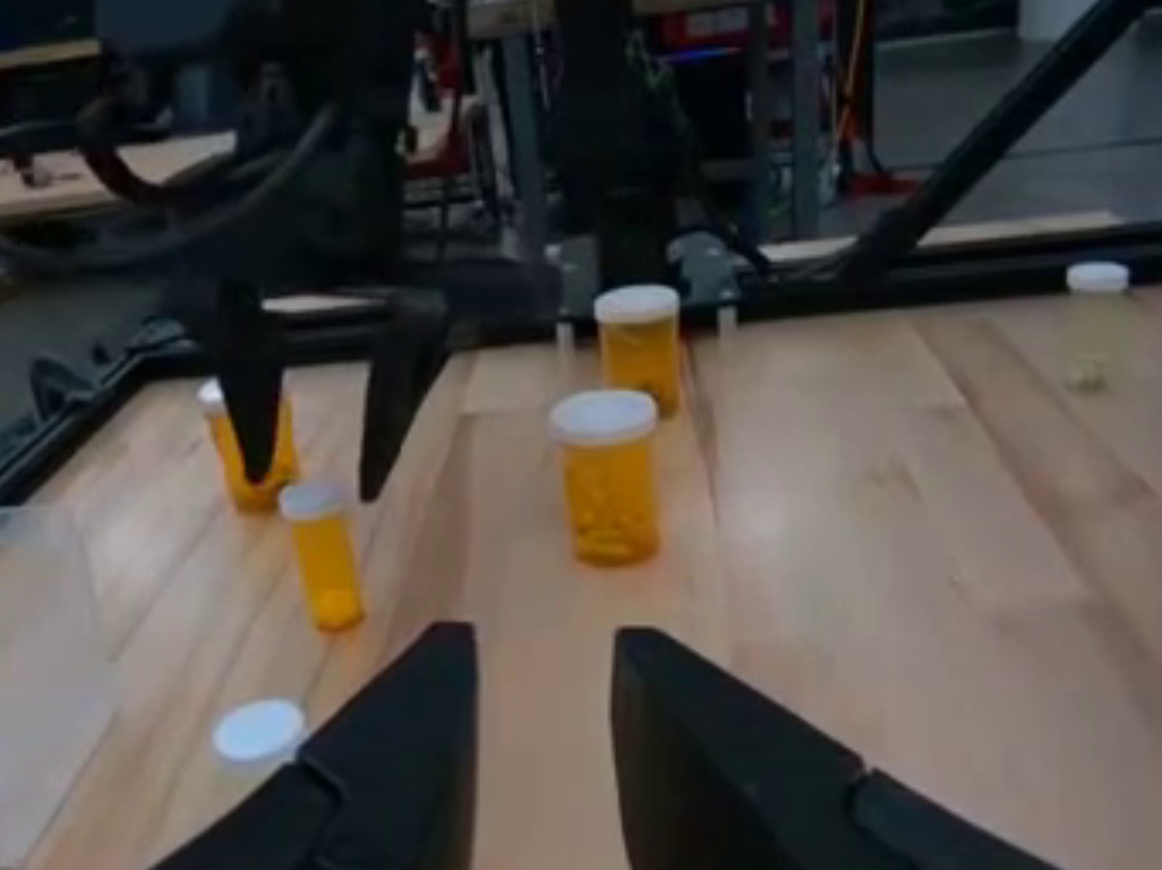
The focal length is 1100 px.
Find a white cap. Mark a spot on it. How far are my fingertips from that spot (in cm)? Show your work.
Where the fingertips would meet: pixel (565, 690), depth ≈ 11.0 cm
White cap: pixel (609, 416), depth ≈ 46.0 cm
Forward = object depth - fingertip depth = 46.0 - 11.0 = 35.0 cm
Right of the fingertips ≈ 5.1 cm
Down from the fingertips ≈ -5.3 cm
Distance = sqrt(forward^2 + right^2 + down^2) = sqrt(35.0^2 + 5.1^2 + (-5.3)^2) = 35.8 cm
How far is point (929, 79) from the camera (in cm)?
443.1
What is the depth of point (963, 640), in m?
0.397
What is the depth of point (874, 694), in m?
0.377
